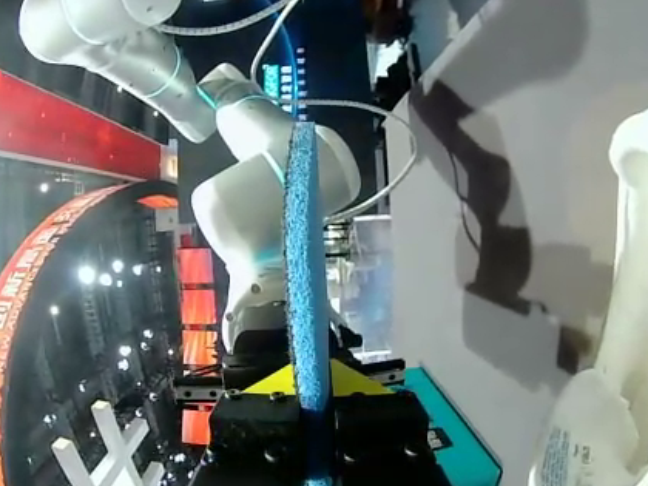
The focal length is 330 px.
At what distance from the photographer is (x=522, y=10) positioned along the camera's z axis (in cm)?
23.8

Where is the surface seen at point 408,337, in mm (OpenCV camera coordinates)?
(209, 236, 776)

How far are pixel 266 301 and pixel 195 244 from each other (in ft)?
23.551

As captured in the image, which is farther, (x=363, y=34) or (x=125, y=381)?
(x=125, y=381)

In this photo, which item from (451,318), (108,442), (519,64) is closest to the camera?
(519,64)

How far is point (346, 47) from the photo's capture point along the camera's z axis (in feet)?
7.004

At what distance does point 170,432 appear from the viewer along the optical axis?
19.145 feet

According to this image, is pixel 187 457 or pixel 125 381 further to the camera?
pixel 187 457

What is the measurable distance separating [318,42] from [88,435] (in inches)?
252.58

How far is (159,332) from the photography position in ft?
21.637

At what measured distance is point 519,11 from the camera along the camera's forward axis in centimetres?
24.5

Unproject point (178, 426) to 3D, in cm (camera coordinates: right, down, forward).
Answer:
(-337.1, 420.2, 610.7)

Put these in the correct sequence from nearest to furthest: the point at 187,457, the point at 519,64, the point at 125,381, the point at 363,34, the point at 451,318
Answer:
the point at 519,64
the point at 451,318
the point at 363,34
the point at 125,381
the point at 187,457

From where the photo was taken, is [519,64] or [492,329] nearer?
[519,64]

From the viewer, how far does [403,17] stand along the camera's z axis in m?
2.416

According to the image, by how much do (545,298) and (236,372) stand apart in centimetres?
29.8

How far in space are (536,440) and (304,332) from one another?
1.182 feet

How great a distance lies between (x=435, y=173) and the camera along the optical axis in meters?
0.558

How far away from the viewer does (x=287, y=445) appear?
68mm

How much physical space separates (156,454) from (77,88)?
24.077ft

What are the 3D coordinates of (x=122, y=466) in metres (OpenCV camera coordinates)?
(-3.400, 3.732, 3.716)

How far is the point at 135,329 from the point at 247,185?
680.3 centimetres

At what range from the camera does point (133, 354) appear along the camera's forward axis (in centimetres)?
553.0
